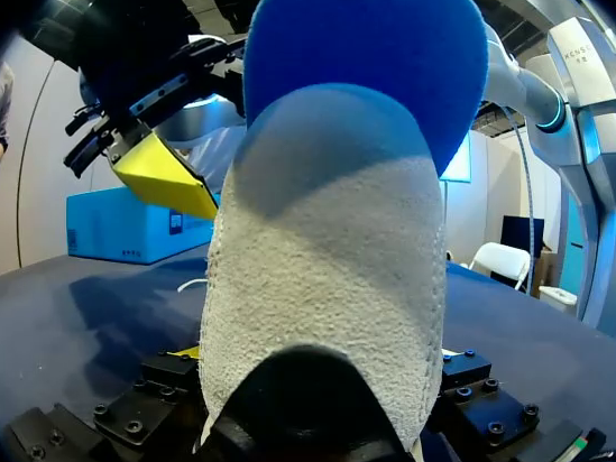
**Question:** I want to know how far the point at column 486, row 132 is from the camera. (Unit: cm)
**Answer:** Looks like 371.9 cm.

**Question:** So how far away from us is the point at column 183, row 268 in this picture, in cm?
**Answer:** Estimated at 35.0 cm.

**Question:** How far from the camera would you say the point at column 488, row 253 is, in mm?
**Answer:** The point at column 488, row 253 sits about 1022 mm away.

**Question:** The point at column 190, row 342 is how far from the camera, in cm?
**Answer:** Close to 14.8 cm.

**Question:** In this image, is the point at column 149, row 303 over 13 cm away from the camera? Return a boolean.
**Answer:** True

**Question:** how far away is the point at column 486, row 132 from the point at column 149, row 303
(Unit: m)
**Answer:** It comes to 5.764 m.

